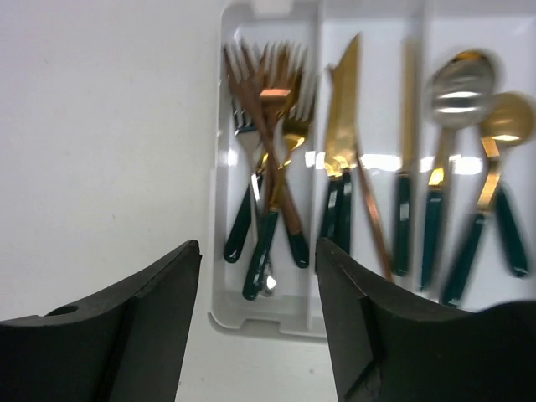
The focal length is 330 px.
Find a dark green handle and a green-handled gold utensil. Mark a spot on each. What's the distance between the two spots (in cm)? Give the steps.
Dark green handle: pixel (511, 236), depth ≈ 25.6 cm
Green-handled gold utensil: pixel (508, 126), depth ≈ 25.3 cm
Offset across the image ≈ 8.6 cm
Depth offset = 25.6 − 25.3 = 0.3 cm
Distance = √(offset across the image² + depth offset²) = √(8.6² + 0.3²) = 8.6 cm
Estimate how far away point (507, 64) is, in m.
0.258
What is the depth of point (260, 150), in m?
0.283
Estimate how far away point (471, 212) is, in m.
0.265
